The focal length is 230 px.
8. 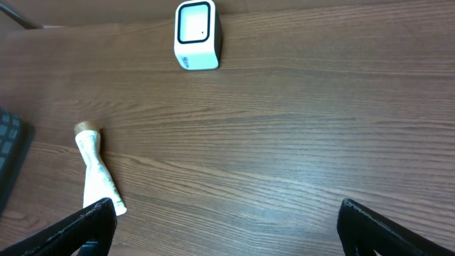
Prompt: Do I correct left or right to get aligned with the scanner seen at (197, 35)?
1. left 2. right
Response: 1. left

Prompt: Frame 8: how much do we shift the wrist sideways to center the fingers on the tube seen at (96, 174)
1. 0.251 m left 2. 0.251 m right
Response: 1. 0.251 m left

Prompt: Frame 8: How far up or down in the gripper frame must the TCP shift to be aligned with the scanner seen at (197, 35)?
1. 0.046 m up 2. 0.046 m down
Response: 1. 0.046 m up

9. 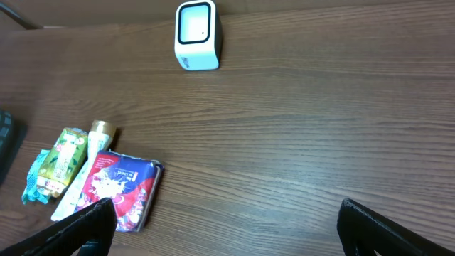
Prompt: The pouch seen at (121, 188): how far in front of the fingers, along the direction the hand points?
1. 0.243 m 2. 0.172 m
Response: 1. 0.243 m

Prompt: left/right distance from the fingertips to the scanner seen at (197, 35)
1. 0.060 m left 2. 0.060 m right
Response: 1. 0.060 m left

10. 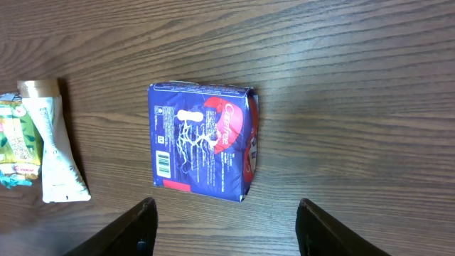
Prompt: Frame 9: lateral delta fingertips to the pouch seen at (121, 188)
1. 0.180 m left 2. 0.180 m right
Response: 1. 0.180 m left

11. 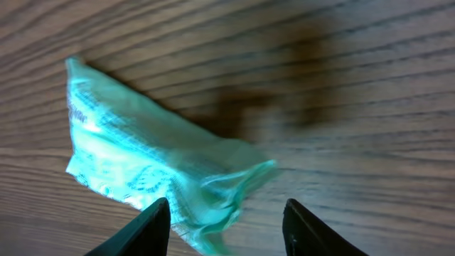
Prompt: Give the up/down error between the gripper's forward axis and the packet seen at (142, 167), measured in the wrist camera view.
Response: 0.002 m up

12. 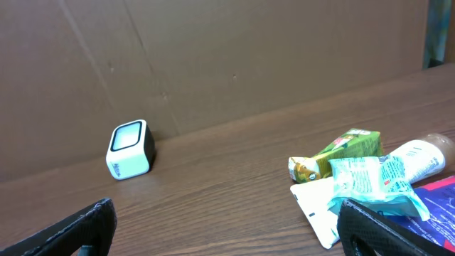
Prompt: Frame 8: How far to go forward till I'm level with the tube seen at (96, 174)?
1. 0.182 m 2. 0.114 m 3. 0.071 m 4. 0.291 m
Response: 4. 0.291 m

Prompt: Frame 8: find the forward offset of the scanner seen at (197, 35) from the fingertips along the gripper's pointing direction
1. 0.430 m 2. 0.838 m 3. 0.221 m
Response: 1. 0.430 m

